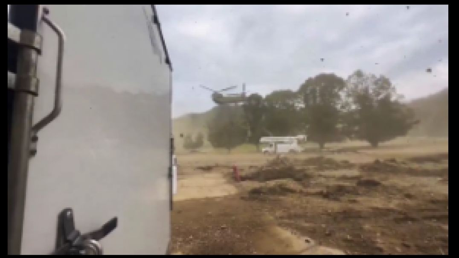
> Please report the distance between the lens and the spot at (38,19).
The spot at (38,19) lies at roughly 664 mm from the camera.
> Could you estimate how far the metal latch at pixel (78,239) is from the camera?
From the lens, the metal latch at pixel (78,239) is about 763 mm away.
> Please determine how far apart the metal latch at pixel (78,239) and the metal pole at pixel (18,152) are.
The actual distance between the metal latch at pixel (78,239) and the metal pole at pixel (18,152) is close to 289 mm.
